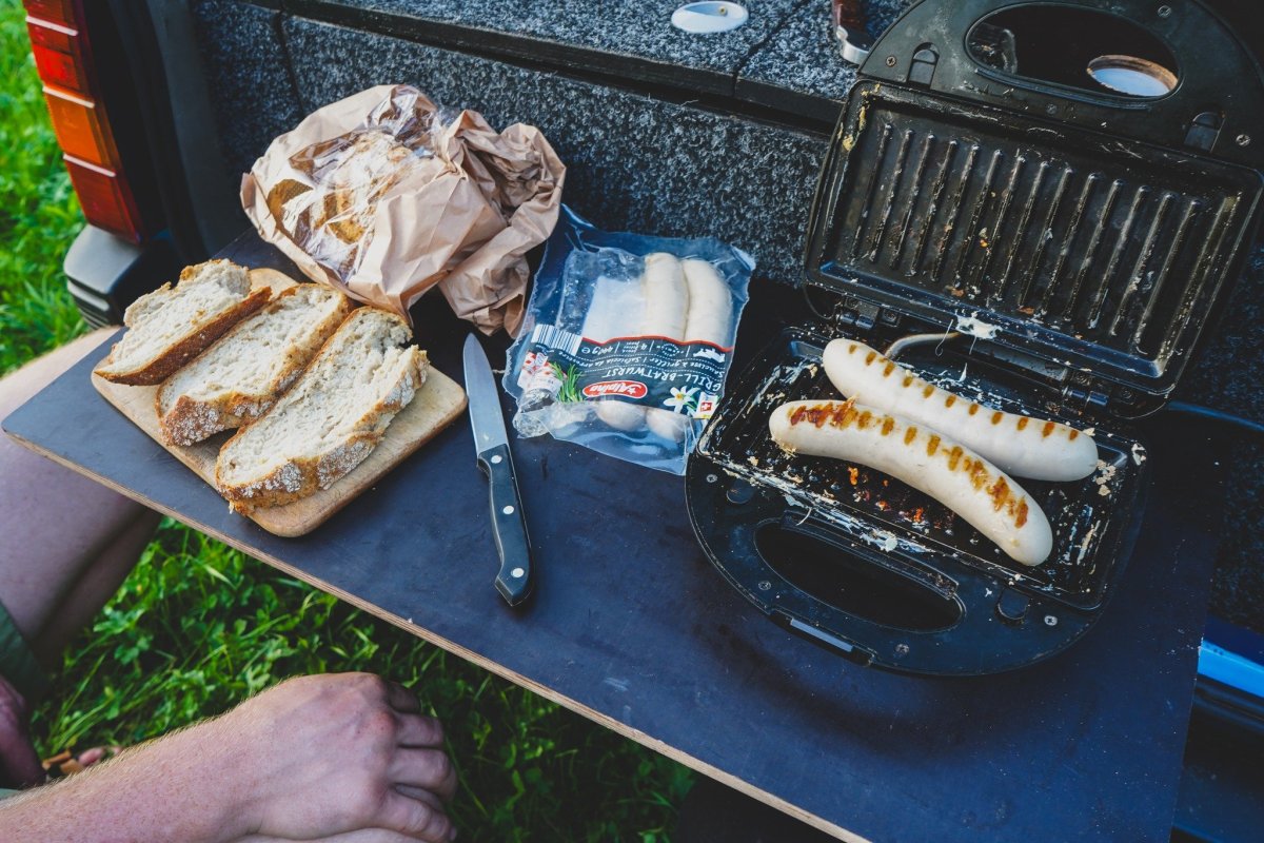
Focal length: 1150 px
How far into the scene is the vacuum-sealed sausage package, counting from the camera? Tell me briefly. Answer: Close to 73.3 cm.
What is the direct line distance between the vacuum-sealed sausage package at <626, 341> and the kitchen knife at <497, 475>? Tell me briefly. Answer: Roughly 12.4 cm in a straight line.
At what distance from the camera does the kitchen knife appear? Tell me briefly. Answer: Looks like 68.0 cm.
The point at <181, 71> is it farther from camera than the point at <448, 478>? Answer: Yes.
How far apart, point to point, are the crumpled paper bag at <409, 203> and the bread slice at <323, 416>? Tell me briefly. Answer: Straight line: 14.6 cm.
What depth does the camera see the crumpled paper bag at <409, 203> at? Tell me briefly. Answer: Around 73.2 cm.
